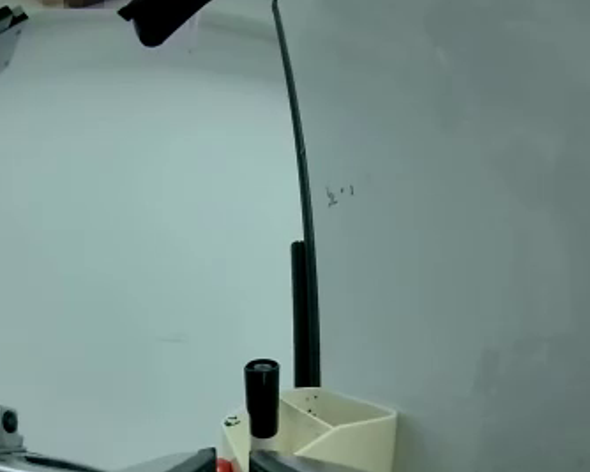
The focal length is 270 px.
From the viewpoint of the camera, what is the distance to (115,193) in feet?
3.43

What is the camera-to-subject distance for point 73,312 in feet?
2.64

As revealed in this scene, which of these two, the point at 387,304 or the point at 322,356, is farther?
the point at 322,356

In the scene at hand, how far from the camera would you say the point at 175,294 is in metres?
1.03

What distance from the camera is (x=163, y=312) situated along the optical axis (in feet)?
3.21

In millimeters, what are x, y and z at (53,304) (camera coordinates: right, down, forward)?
(-962, 223, 776)

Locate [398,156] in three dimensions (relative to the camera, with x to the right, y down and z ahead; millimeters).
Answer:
(80, -62, 214)

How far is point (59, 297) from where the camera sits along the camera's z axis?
79.6 cm

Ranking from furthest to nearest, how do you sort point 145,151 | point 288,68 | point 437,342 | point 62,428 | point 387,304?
point 145,151 > point 62,428 > point 288,68 > point 387,304 > point 437,342

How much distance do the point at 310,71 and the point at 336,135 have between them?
14.4cm

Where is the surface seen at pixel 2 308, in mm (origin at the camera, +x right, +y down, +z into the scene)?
(-1185, 213, 663)

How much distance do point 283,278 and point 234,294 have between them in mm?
267

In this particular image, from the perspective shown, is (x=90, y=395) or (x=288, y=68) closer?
(x=288, y=68)

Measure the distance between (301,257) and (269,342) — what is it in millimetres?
965

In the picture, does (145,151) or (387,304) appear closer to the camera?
(387,304)

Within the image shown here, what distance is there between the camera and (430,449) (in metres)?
0.13

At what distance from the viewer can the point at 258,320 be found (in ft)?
3.85

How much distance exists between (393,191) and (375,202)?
0.80 inches

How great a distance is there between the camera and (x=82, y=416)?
2.229 ft

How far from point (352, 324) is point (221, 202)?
113.9cm

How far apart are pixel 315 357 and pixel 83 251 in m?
1.10

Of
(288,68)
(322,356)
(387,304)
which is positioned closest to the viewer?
(387,304)

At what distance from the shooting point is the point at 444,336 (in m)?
0.15
